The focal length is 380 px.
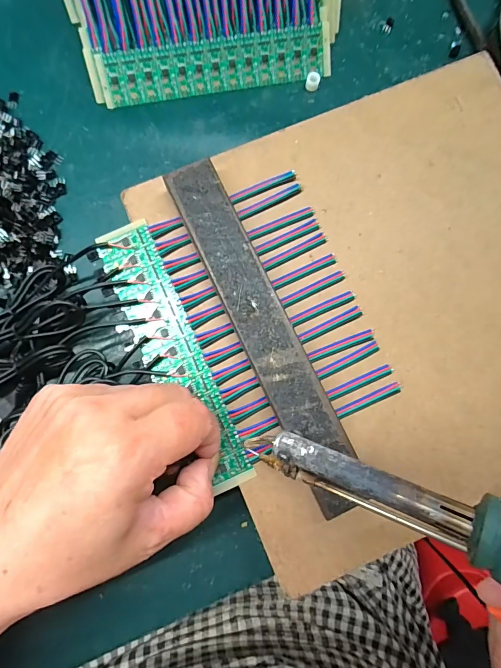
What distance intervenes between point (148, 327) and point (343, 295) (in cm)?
11.7

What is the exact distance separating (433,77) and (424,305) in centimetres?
15.0

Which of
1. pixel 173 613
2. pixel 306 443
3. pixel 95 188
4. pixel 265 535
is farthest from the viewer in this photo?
pixel 95 188

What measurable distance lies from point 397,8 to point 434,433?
313 mm

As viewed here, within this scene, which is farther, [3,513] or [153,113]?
[153,113]

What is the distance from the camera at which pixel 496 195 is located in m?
0.241

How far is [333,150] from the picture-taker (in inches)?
9.61

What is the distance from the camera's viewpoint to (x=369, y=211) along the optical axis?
24.0cm

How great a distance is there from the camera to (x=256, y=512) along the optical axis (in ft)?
0.706

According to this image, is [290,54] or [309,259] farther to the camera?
[290,54]

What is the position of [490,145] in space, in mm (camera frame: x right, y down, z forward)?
(152, -120, 243)

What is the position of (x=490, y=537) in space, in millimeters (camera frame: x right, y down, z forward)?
(84, 71, 134)

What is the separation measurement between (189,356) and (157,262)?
6.0cm

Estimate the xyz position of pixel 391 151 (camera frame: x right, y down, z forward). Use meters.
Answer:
(0.090, -0.117, 0.246)

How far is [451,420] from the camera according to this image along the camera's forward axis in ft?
0.735

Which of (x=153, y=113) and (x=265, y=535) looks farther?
(x=153, y=113)

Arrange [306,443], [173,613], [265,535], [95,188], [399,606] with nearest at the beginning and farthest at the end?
[306,443]
[265,535]
[173,613]
[95,188]
[399,606]

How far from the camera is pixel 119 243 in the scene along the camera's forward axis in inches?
9.05

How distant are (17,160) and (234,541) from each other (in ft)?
0.967

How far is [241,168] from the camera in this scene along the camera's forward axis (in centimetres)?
24.1

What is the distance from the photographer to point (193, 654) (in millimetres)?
243

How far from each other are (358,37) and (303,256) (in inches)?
7.55

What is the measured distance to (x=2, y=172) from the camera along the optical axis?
0.856 ft
